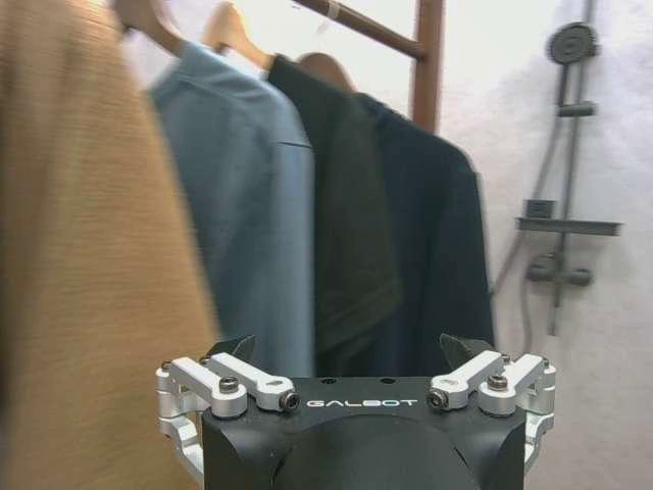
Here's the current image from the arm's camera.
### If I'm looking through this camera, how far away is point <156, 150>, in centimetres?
~26.3 cm.

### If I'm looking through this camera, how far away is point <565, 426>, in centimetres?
~138.3 cm.

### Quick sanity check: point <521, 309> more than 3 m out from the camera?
No.

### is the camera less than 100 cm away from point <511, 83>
No.

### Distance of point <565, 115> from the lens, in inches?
~50.0 in.

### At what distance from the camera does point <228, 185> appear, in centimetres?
~38.1 cm.

